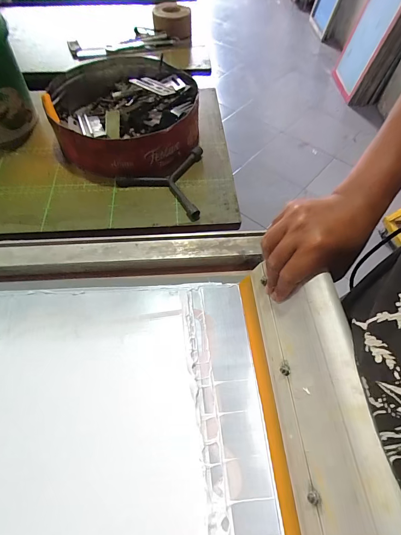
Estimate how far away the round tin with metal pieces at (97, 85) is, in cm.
56.3
